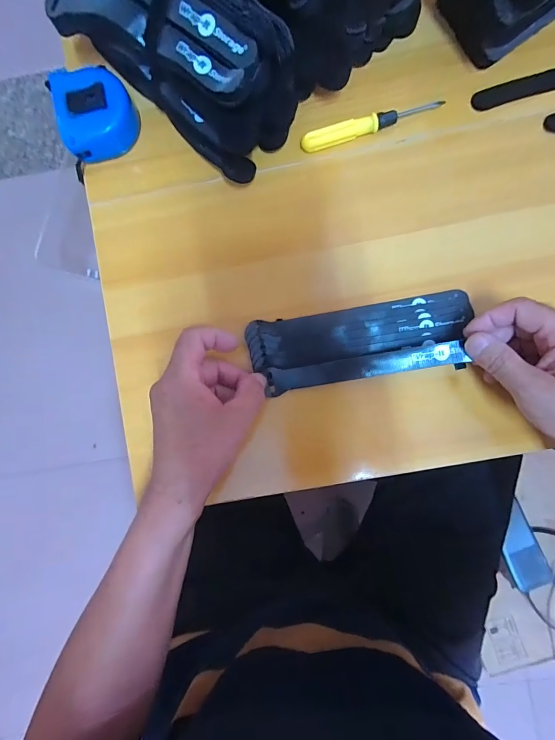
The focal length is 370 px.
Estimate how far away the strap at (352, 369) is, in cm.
33.3
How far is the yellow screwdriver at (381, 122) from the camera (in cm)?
33.6
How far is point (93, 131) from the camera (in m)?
0.323
